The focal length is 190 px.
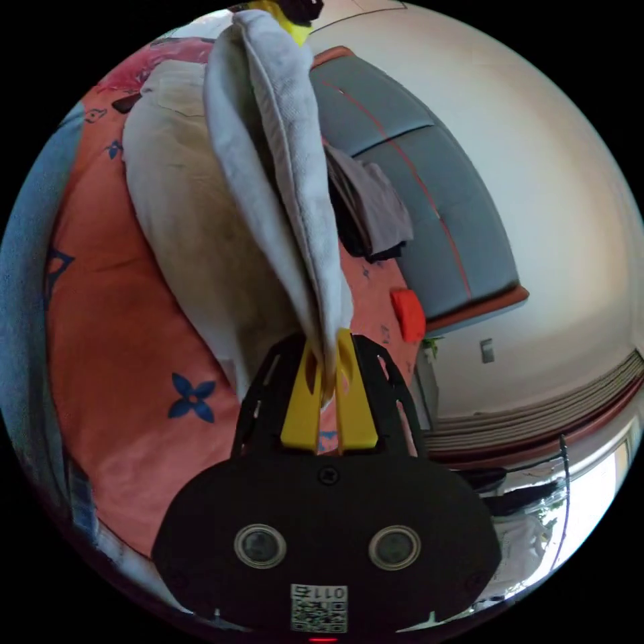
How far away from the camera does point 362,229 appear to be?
41.4cm

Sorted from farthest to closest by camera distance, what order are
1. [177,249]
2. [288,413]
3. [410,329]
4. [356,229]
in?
1. [410,329]
2. [356,229]
3. [177,249]
4. [288,413]

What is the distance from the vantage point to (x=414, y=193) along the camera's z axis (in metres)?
0.67

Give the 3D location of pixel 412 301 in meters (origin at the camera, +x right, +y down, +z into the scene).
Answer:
(0.357, -0.112, 0.698)

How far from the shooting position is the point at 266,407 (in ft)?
0.23

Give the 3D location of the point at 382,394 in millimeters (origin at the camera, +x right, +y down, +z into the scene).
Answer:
(25, 27, 74)

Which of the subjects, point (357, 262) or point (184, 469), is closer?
point (184, 469)

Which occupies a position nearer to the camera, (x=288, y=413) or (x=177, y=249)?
(x=288, y=413)

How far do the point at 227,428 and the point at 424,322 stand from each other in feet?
2.70

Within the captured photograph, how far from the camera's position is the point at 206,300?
5.79 inches

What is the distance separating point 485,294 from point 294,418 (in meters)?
1.03

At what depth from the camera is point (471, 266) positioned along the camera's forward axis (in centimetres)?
68.6

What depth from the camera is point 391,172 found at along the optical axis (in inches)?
25.98

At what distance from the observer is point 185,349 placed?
136 mm

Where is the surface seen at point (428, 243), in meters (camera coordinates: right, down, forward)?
(0.482, -0.394, 0.729)

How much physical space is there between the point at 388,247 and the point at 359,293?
0.17m

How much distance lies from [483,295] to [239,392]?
1037 millimetres

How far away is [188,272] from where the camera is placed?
0.456ft

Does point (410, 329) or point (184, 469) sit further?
point (410, 329)

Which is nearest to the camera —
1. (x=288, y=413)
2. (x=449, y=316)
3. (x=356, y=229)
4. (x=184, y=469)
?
(x=288, y=413)

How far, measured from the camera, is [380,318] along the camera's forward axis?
1.578ft

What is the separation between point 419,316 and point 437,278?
0.792 feet
